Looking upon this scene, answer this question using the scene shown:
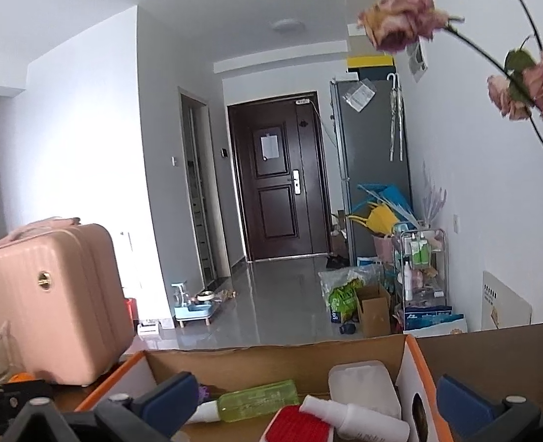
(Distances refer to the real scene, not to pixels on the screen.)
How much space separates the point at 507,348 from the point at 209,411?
0.395 metres

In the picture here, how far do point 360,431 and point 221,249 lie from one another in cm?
392.7

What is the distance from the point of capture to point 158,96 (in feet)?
9.905

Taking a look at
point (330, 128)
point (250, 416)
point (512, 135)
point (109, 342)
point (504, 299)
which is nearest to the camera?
point (250, 416)

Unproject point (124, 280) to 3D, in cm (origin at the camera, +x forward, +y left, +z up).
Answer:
(285.3, 122.7, -44.3)

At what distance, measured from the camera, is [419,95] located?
211.4cm

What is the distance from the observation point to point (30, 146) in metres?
2.903

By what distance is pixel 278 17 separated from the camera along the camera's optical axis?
3.347 metres

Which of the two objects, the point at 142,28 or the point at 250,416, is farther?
the point at 142,28

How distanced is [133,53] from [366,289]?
8.434 feet

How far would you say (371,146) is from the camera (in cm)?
284.4

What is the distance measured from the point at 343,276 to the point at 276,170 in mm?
2389

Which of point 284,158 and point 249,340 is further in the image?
point 284,158

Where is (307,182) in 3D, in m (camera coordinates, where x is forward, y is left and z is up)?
(4.705, -0.458, 0.498)

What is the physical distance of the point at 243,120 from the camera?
4.763m

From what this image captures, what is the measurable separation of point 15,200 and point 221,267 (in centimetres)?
244.7

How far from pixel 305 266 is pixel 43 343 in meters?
3.878

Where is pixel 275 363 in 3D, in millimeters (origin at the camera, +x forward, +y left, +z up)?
(391, -3, -160)

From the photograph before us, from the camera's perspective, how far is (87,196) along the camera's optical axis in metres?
2.820

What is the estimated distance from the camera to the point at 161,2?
2631mm

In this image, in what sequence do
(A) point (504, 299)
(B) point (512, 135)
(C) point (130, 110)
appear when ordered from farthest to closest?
(C) point (130, 110), (A) point (504, 299), (B) point (512, 135)

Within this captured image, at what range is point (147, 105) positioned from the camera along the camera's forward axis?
281.2 cm

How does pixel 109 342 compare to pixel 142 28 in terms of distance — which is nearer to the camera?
pixel 109 342
